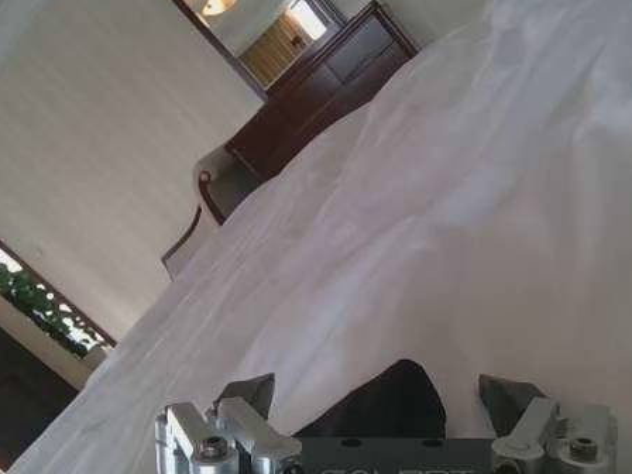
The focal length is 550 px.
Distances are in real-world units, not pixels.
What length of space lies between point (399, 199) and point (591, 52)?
16.7 centimetres

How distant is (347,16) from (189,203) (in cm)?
164.5

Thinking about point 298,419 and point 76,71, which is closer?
point 298,419

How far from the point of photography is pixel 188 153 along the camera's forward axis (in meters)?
3.808

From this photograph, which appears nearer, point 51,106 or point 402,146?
point 402,146

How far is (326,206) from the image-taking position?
2.054ft

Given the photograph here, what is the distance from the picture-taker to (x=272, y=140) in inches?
125.60

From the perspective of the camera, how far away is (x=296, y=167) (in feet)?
4.212

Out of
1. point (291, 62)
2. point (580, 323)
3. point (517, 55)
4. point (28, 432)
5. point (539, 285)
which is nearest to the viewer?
point (580, 323)

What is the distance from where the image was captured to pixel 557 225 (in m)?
0.234

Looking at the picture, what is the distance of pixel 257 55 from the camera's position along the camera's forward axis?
344.5 cm

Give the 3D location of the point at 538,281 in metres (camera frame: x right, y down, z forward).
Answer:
(0.089, 0.018, 0.215)

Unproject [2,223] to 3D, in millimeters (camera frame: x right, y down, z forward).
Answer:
(-2348, -96, 4291)

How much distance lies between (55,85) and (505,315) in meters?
4.132

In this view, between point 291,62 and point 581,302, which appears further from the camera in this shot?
point 291,62

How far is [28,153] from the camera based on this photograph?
158.47 inches

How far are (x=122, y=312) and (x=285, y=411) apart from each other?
4.421m

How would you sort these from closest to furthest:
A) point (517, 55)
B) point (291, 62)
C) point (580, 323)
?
point (580, 323) → point (517, 55) → point (291, 62)

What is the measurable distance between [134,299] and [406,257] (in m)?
4.302

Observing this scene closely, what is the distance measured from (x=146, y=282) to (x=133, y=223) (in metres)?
0.479

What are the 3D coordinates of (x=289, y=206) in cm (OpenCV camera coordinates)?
(-3.7, -4.4, 81.7)

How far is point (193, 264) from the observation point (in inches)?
49.10

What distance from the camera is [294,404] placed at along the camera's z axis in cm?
28.3
